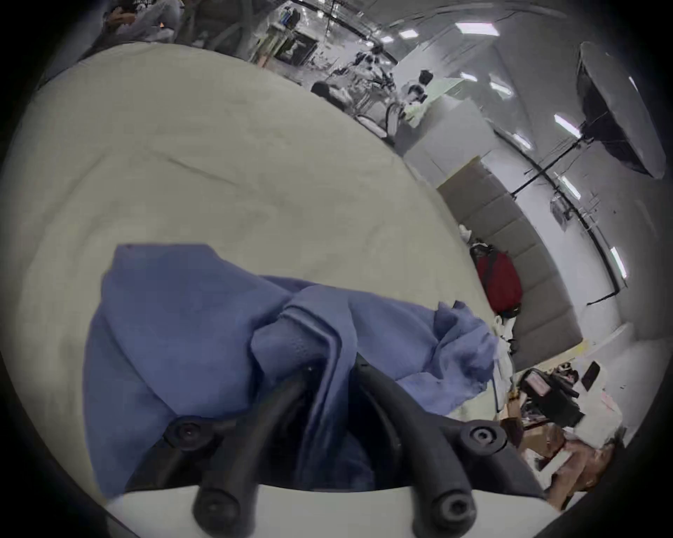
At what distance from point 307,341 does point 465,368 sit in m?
0.168

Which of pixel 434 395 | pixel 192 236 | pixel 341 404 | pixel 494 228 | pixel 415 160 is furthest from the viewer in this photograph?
pixel 415 160

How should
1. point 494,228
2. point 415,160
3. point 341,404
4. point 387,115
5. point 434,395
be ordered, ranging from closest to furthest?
point 341,404, point 434,395, point 494,228, point 387,115, point 415,160

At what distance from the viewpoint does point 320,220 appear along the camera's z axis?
19.8 centimetres

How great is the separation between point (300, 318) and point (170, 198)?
12.7 cm

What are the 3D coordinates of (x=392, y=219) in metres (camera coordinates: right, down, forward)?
(0.093, -0.084, 0.321)

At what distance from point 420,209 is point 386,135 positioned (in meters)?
2.590

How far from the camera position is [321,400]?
7.4cm

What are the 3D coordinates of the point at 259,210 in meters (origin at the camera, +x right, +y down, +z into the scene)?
(-0.064, -0.049, 0.154)

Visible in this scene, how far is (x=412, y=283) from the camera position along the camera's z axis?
0.256 meters

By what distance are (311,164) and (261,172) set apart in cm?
9.3

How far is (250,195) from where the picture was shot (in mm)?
155

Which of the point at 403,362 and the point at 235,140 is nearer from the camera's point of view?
the point at 403,362

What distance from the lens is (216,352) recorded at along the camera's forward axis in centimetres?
8.2

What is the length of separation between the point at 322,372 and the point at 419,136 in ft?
11.298

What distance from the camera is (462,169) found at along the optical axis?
94.3 centimetres

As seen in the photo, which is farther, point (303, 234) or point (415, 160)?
point (415, 160)

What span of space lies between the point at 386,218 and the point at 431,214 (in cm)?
35.4

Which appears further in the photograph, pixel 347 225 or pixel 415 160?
pixel 415 160

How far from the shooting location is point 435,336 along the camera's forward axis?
172mm

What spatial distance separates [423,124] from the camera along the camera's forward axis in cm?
247.8

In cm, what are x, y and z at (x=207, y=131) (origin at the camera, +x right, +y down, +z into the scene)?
(-14.5, -15.5, 15.6)

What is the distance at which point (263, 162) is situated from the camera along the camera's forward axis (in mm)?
188
